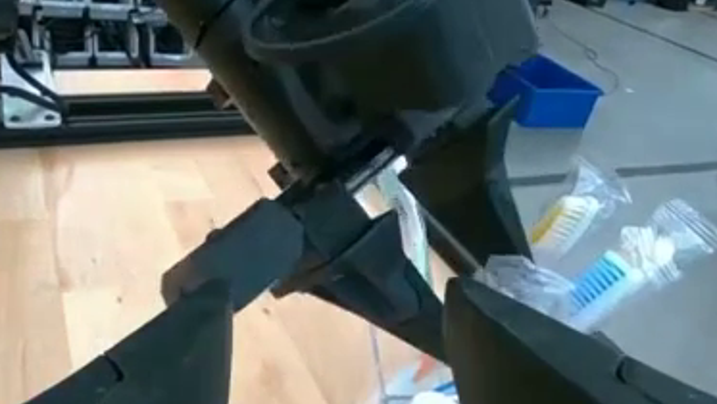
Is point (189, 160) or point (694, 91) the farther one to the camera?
point (694, 91)

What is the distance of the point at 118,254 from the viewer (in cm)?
44.2

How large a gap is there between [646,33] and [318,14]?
5.275 metres

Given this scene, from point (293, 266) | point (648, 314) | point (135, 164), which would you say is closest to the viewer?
point (293, 266)

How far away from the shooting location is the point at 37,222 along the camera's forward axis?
17.85 inches

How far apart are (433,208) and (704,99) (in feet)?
14.076

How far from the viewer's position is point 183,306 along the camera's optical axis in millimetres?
88

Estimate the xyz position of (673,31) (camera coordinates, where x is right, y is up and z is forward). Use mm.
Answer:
(2377, 1300, 5047)

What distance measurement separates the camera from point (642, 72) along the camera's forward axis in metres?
4.242

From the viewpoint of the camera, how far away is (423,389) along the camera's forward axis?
0.297 metres

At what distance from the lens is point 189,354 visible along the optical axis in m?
0.074

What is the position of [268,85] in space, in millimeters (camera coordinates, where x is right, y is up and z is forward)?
(-31, 40, 210)

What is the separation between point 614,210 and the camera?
0.267 m

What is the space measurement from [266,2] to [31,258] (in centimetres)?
31.4

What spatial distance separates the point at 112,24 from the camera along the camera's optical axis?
2046 millimetres

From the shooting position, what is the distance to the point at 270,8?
7.94 inches

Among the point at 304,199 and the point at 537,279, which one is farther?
the point at 537,279

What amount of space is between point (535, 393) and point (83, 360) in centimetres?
34.1

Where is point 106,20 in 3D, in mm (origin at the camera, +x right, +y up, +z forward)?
(-861, 621, 2019)

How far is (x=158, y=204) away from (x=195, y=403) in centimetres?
45.9

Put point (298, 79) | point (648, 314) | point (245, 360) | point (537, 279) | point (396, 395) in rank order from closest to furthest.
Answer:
point (298, 79) < point (537, 279) < point (396, 395) < point (245, 360) < point (648, 314)

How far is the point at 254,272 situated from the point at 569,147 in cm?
301.1

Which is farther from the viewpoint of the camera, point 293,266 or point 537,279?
point 537,279
